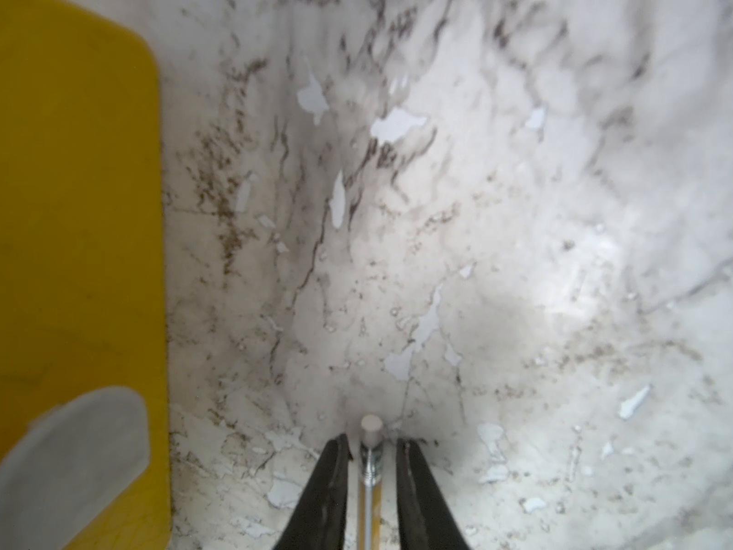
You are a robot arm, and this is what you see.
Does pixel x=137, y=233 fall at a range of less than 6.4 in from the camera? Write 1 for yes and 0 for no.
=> 1
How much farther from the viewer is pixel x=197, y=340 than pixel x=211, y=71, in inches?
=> ~1.0 in
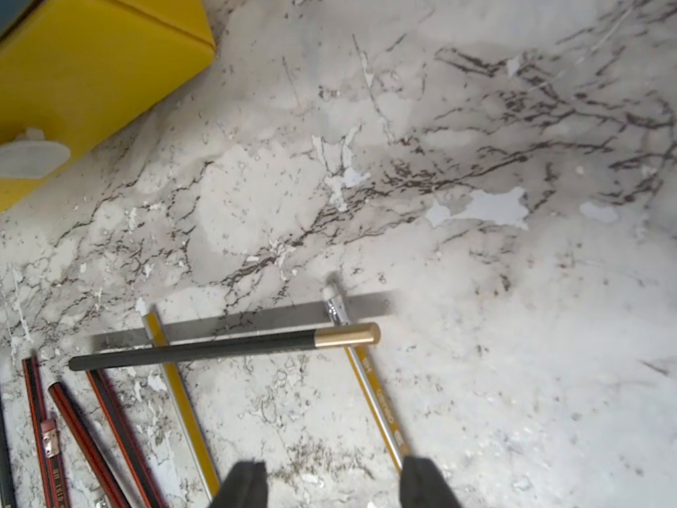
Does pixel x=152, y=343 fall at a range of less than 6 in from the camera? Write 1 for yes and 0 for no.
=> 0
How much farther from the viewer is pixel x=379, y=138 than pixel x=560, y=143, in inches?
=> ~0.9 in
